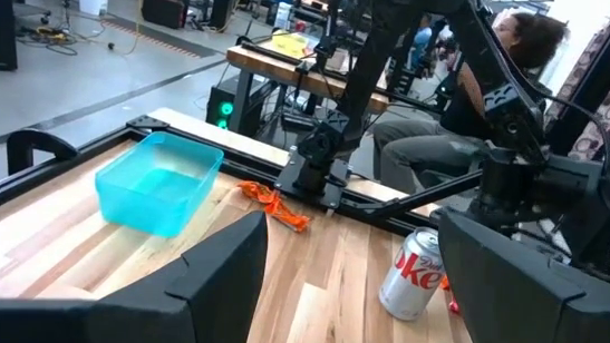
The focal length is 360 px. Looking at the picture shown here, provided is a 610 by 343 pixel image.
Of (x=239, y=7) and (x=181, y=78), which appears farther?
(x=239, y=7)

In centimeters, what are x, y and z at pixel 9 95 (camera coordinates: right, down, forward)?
(-202.3, -52.4, 256.1)

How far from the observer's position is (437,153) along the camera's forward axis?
1.825 m

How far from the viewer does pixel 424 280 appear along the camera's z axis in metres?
0.458

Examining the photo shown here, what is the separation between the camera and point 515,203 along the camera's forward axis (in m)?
0.469

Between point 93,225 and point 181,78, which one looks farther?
point 181,78

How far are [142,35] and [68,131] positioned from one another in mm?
2985

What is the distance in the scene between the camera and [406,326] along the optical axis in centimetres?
49.2

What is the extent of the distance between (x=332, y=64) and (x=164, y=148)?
4.761ft

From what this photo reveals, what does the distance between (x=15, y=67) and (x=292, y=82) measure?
2527 millimetres

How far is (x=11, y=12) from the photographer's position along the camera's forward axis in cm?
272.0

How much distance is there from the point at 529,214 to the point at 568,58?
4289 millimetres

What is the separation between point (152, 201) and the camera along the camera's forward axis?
0.493m

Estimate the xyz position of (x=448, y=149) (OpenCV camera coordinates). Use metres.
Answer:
(0.741, -0.111, 1.817)

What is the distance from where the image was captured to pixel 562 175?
0.427 meters

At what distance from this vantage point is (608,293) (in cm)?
5.9

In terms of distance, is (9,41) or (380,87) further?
(9,41)

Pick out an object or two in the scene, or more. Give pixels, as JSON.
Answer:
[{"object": "seated person", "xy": [473, 109]}]
